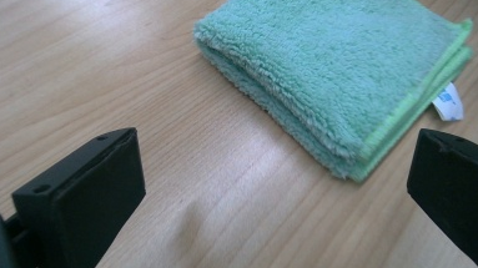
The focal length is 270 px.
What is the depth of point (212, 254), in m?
0.123
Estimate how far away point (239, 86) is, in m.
0.159
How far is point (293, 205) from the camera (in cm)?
13.4
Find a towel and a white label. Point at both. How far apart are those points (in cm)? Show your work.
Towel: at (343, 59), depth ≈ 14.5 cm
White label: at (448, 104), depth ≈ 15.1 cm
Offset in the image plane ≈ 6.5 cm
Depth offset = 15.1 - 14.5 = 0.6 cm
Total distance = √(offset in the image plane² + depth offset²) = √(6.5² + 0.6²) = 6.5 cm
